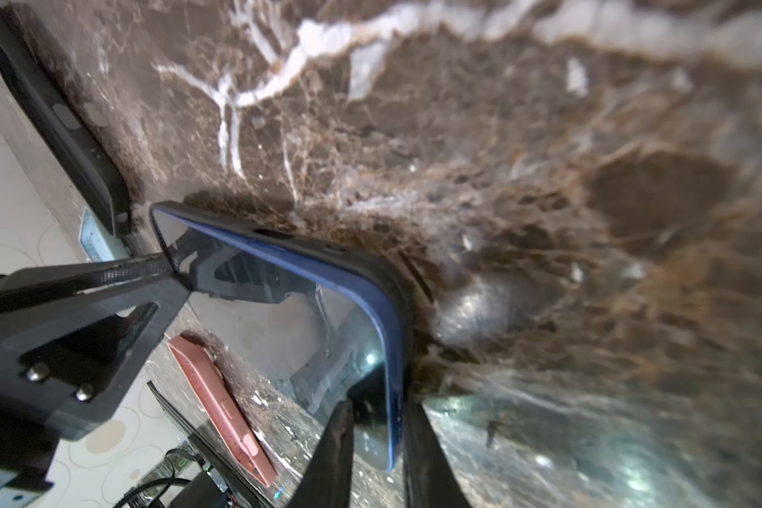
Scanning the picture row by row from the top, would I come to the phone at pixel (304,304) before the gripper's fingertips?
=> yes
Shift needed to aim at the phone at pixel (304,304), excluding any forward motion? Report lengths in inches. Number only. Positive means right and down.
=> -0.9, -1.3
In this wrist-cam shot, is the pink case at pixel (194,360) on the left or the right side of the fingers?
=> left
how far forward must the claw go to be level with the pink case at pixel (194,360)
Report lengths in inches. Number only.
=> 4.0
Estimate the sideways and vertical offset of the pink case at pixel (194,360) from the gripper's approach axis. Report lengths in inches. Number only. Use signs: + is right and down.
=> -5.6, 3.3
